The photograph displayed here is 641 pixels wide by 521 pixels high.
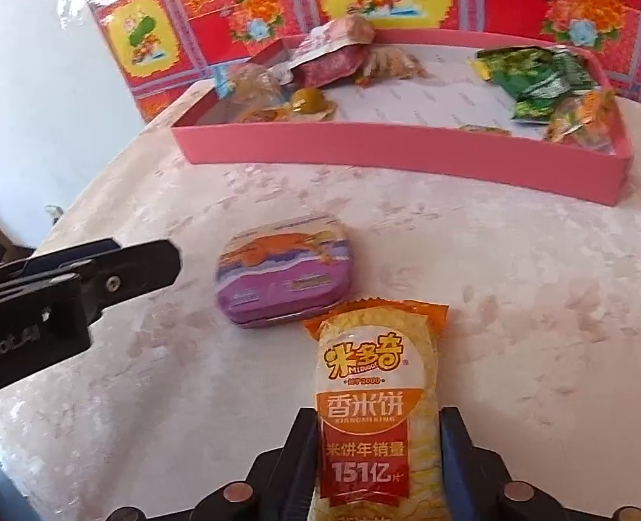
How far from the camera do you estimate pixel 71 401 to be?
6.43 inches

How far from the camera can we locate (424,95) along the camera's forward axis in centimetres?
25.5

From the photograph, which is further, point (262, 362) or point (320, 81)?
point (320, 81)

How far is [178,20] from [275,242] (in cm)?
35.0

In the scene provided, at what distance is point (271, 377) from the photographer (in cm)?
14.4

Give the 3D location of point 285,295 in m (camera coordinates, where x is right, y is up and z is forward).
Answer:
(-0.013, -0.013, 0.148)

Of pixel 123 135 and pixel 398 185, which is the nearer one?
pixel 398 185

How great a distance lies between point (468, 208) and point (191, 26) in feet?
1.200

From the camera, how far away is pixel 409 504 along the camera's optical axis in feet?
0.285

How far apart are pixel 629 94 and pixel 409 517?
1.155ft

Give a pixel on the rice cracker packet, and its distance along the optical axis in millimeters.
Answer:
(374, 451), 96 millimeters

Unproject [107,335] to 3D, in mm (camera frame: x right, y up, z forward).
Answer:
(-116, -35, 184)

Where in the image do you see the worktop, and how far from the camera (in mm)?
(633, 305), 122 mm

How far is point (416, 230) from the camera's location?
0.570ft

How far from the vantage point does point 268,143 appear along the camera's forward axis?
22.5 centimetres

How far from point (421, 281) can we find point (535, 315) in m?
0.049

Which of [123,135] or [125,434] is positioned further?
[123,135]

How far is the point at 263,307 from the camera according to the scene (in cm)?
14.9

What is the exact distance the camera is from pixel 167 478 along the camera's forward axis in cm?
12.7
